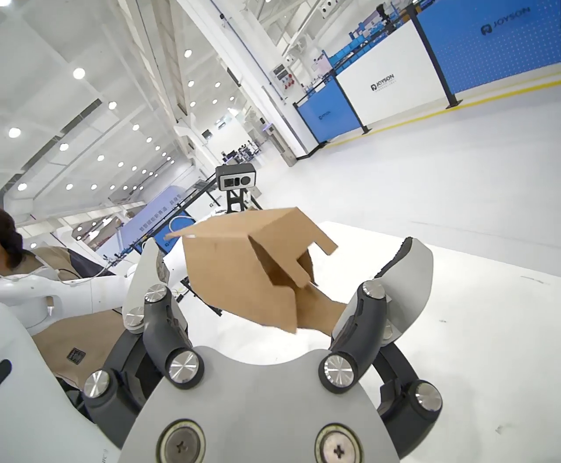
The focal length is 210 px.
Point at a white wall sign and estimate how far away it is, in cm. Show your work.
Location: (394, 77)
Edges: (348, 96), (429, 58)
Size in pixels = sqrt((429 - 348)^2 + (96 - 58)^2) = 89 px
True size: about 100.5 cm
Distance = focal length * true size / size in pixels = 210 * 100.5 / 89 = 237.1 cm
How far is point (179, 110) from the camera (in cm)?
485.8
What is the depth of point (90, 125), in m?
3.756
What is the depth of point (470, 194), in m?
1.261
